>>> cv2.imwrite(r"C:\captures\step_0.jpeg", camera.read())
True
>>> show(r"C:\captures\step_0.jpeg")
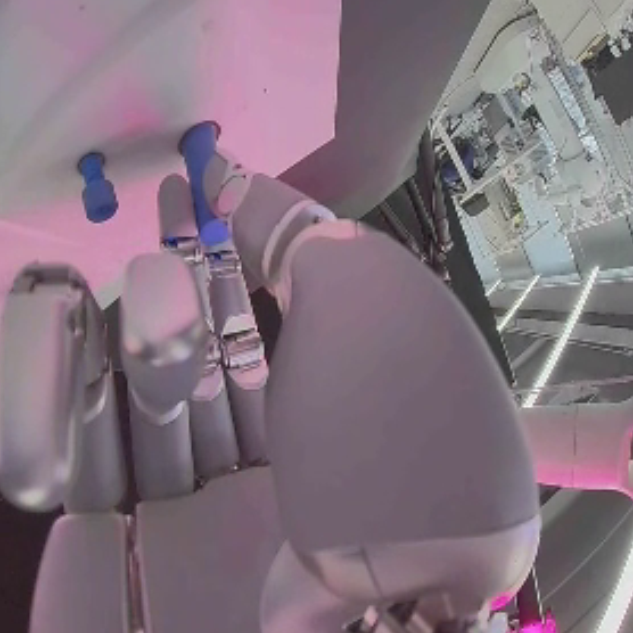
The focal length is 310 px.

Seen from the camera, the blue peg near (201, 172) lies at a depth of 4.8 in.
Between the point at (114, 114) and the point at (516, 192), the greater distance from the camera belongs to the point at (516, 192).
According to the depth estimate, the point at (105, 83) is 2.9 in from the camera.
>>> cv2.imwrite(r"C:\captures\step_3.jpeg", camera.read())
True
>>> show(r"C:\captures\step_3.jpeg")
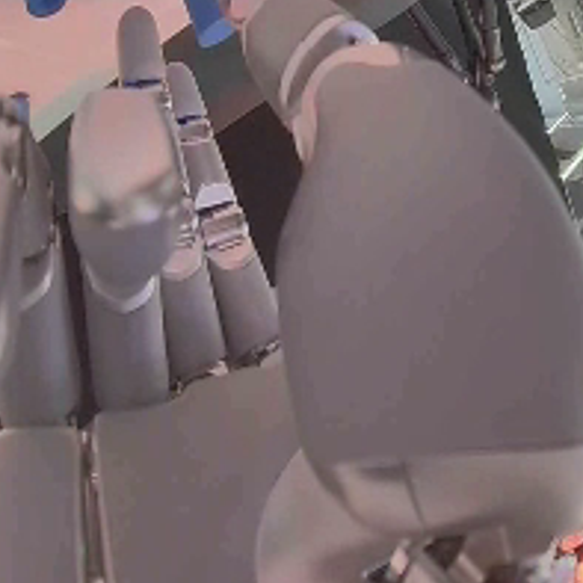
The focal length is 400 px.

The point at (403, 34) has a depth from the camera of 22.5 in.
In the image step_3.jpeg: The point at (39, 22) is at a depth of 4.9 in.
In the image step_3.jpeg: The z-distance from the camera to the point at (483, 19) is 20.8 in.
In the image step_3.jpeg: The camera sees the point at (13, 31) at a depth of 4.7 in.
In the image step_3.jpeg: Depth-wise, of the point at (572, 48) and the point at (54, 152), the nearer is the point at (54, 152).
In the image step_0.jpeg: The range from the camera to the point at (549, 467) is 13.1 in.
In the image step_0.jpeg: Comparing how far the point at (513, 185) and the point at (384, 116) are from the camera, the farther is the point at (513, 185).
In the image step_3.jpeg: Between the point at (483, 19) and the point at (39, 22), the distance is 24.9 in.
